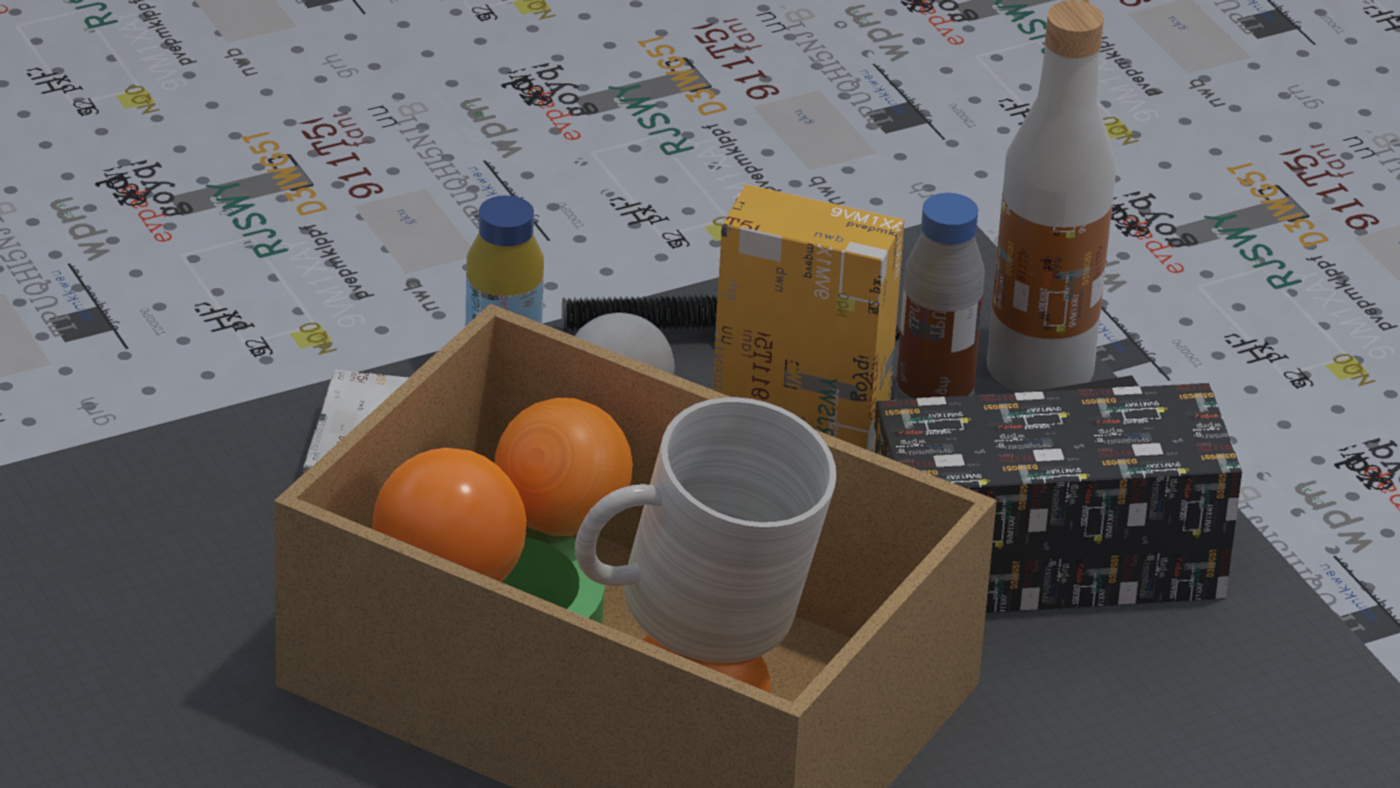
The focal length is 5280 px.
[INFO] the bottle seen at (1055, 218) distance to camera: 2.84 meters
[INFO] the spot at pixel (884, 206) vs the mug seen at (720, 529) nearer camera: the mug seen at (720, 529)
[INFO] d(the bottle seen at (1055, 218), the mug seen at (720, 529)): 0.39 meters
[INFO] range to the box seen at (1085, 488): 2.72 meters
[INFO] the spot at pixel (1256, 513) depth estimate: 3.90 meters
[INFO] camera range to the spot at pixel (812, 333): 2.76 meters
